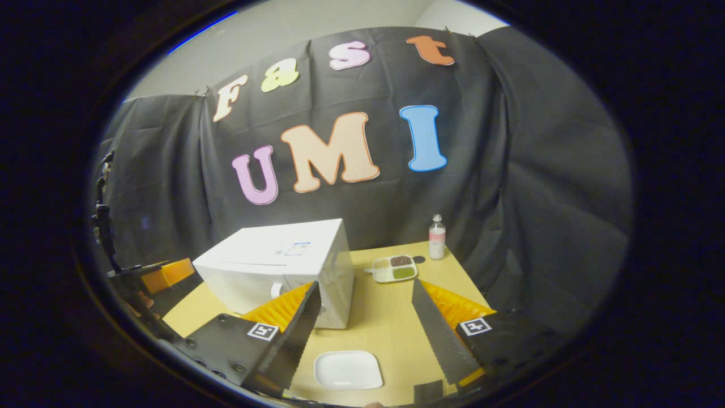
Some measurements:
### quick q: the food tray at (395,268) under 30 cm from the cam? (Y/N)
N.

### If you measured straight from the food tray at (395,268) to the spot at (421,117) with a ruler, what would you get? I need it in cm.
68 cm.

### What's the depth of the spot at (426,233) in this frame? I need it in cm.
77 cm.

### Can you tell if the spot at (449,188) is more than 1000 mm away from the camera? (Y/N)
N.

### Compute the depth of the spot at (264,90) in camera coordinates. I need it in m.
0.62 m.

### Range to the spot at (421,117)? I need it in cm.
62 cm.

